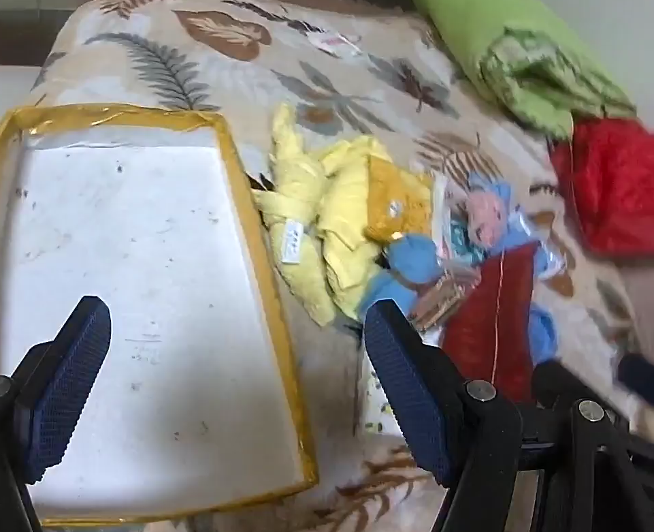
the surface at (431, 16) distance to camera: 28.0 inches
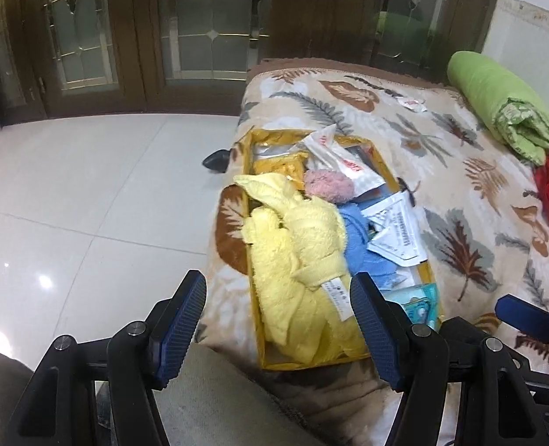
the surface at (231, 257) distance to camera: 11.9 inches
